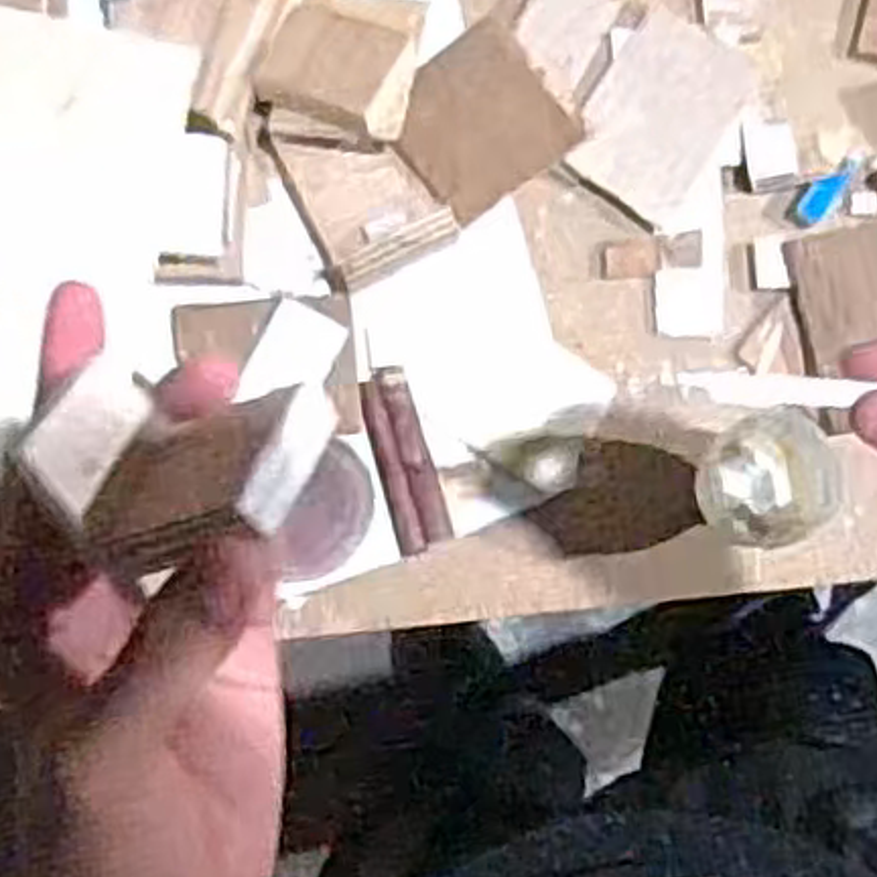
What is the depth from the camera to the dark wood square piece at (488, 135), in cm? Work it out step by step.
Edge pixels: (414, 176), (542, 75)
Actual span across the view ≈ 8.9 cm
Span in pixels = sqrt((542 - 414)^2 + (176 - 75)^2) = 163 px
Focal length ≈ 1280 px
Distance from the camera = focal length * actual span / span in pixels = 1280 * 8.9 / 163 = 69.9 cm
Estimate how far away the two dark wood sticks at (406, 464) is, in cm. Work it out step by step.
Edge pixels: (380, 371), (431, 550)
Actual span across the view ≈ 10.2 cm
Span in pixels = sqrt((431 - 380)^2 + (550 - 371)^2) = 186 px
Distance from the camera = focal length * actual span / span in pixels = 1280 * 10.2 / 186 = 70.2 cm
